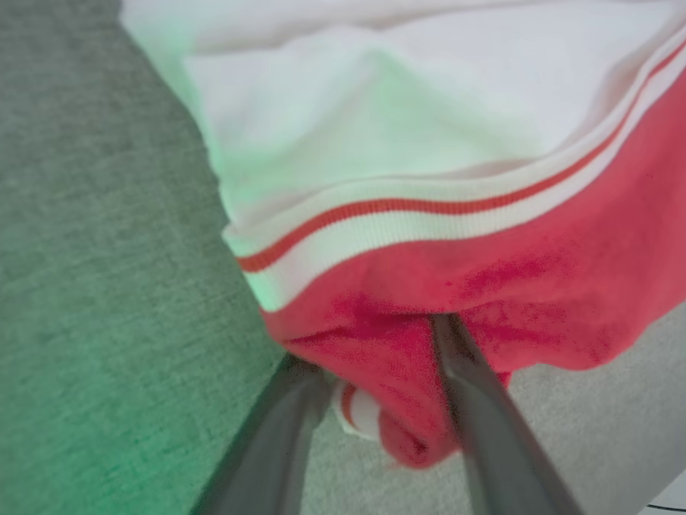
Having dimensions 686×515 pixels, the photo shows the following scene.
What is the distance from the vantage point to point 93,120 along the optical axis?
75mm

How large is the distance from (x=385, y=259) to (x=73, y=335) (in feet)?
0.22

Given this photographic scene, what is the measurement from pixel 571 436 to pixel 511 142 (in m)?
0.12

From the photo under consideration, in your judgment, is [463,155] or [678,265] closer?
[463,155]

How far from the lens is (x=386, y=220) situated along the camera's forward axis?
86 millimetres

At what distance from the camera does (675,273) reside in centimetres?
12.2

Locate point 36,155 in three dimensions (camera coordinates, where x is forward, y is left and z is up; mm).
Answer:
(74, 57, 19)

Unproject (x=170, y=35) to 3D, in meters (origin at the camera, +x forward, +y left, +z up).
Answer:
(0.072, 0.033, 0.043)

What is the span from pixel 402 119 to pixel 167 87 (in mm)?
49

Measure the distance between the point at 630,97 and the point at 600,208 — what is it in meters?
0.04

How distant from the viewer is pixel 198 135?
0.08 m

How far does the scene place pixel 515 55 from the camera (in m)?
0.09

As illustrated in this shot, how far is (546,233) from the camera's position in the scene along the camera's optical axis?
10.0 centimetres

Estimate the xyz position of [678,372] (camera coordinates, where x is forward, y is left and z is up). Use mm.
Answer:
(154, -157, -55)

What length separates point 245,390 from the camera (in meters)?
0.09

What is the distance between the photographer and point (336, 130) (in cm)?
8.0

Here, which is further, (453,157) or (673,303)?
(673,303)

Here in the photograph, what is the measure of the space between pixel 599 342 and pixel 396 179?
0.08 metres

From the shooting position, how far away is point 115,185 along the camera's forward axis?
0.08 meters

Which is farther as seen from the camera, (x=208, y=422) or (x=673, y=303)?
(x=673, y=303)

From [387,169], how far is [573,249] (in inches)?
2.53
